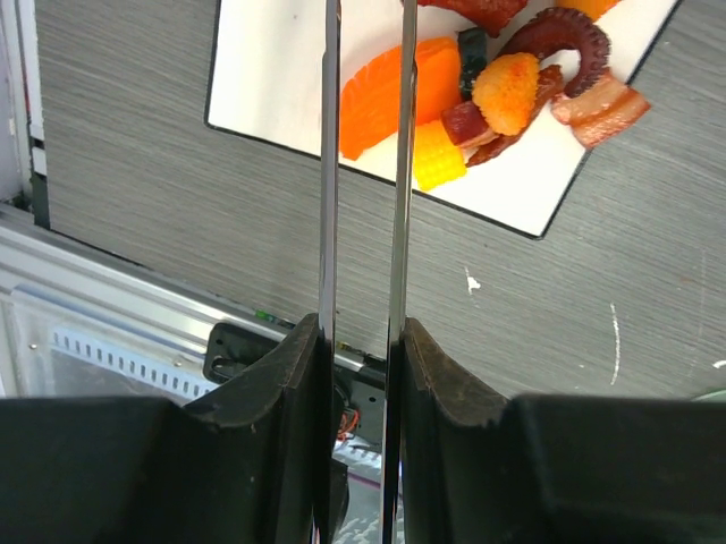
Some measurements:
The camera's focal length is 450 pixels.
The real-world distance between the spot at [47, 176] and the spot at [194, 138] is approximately 13.0 cm.
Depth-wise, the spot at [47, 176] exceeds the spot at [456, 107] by 11.3 cm.
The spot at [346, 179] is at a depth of 28.9 cm.
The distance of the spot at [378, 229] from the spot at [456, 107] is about 11.0 cm.
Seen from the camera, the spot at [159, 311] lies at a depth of 38.2 cm.
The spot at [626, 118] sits 21.6 cm from the camera.
